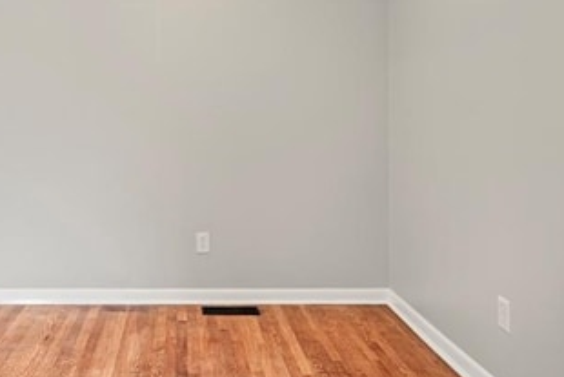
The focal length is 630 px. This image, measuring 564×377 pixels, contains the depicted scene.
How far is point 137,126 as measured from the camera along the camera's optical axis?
155 inches

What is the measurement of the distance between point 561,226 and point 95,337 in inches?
90.8

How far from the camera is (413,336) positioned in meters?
3.71

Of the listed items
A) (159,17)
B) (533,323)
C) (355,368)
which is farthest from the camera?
(159,17)

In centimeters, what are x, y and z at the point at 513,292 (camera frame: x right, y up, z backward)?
(88, -39, -270)

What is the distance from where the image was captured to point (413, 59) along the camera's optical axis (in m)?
3.71

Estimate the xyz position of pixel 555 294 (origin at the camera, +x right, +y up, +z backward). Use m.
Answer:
(0.93, -0.35, -2.42)

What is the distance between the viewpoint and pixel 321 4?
13.2ft

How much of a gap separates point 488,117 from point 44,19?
2.65 m

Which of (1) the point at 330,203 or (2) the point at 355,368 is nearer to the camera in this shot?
(2) the point at 355,368

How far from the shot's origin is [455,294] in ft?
10.8

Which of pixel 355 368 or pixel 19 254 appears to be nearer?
pixel 355 368

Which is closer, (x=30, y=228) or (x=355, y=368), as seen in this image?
(x=355, y=368)

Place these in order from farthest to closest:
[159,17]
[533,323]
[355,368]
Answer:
1. [159,17]
2. [355,368]
3. [533,323]

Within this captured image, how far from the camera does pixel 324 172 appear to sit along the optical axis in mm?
4154

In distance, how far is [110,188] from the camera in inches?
155

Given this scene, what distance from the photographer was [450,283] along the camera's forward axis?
334 centimetres

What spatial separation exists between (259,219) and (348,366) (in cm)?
121

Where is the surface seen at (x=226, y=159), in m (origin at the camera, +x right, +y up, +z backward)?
(-0.36, 0.19, -4.05)

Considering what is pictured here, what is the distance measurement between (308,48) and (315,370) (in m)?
1.97

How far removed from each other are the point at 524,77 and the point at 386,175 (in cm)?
176

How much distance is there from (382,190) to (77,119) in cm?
202

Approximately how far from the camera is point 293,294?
4203 mm
